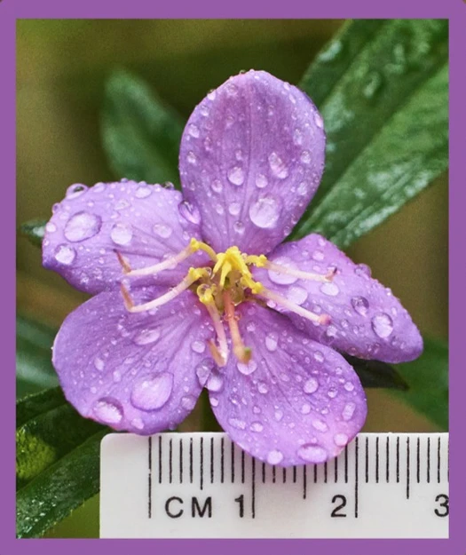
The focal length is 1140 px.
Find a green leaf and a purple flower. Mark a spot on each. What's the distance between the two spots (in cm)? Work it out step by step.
Green leaf: at (377, 122), depth ~ 12.5 cm
Purple flower: at (222, 287), depth ~ 10.8 cm
Offset in the image plane ~ 2.5 cm
Depth offset = 12.5 - 10.8 = 1.7 cm
Distance = sqrt(offset in the image plane**2 + depth offset**2) = sqrt(2.5**2 + 1.7**2) = 3.0 cm
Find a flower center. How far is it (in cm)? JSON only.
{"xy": [223, 290], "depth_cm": 10.9}
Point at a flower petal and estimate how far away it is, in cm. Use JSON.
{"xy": [252, 162], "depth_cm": 10.8}
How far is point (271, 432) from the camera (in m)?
0.105
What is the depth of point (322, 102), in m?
0.126
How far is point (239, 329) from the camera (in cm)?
10.9
